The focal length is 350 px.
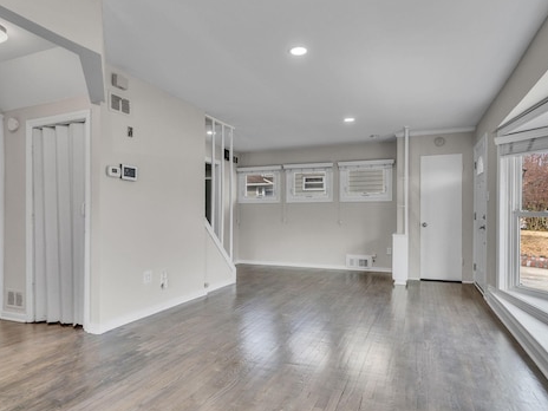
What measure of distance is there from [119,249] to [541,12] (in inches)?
146

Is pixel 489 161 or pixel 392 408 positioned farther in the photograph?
pixel 489 161

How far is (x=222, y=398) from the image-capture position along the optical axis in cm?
200

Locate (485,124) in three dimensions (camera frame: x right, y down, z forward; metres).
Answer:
(2.74, -1.04, 4.73)

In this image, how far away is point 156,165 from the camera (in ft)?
12.4

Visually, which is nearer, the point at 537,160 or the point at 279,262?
the point at 537,160

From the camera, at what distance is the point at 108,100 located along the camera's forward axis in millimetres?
3160

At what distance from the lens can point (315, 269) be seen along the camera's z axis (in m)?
6.88

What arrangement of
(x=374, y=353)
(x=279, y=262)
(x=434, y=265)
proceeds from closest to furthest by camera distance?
(x=374, y=353) → (x=434, y=265) → (x=279, y=262)

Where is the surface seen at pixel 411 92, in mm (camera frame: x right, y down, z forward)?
(1521, -1245, 4032)

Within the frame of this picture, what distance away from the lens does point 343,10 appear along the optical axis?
239 cm

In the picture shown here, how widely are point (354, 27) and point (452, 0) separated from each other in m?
0.63

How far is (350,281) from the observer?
5.68m

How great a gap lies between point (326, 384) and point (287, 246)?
5189mm

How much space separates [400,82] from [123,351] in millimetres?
3571

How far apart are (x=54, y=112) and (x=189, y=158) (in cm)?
149

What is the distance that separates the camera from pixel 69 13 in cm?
207

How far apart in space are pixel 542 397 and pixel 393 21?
255 cm

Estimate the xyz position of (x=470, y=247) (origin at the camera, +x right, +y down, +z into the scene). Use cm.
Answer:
(308, 67, 565)

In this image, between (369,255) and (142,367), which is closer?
(142,367)

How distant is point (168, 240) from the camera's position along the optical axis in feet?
13.0

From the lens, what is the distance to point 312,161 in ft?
23.8

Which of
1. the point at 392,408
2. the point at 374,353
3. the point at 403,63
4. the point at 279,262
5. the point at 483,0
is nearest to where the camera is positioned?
the point at 392,408
